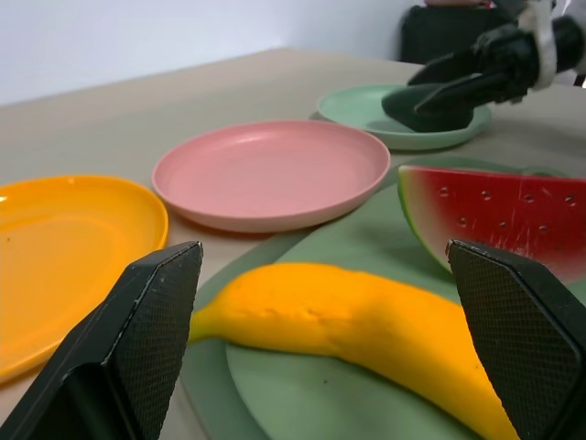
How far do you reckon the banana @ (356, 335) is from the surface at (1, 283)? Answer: Around 220 mm
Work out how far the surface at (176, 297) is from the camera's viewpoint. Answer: Around 82 mm
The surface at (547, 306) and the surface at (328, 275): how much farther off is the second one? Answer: Around 97 mm
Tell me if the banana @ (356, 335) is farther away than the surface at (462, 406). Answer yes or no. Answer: Yes
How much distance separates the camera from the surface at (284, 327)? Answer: Around 153 mm
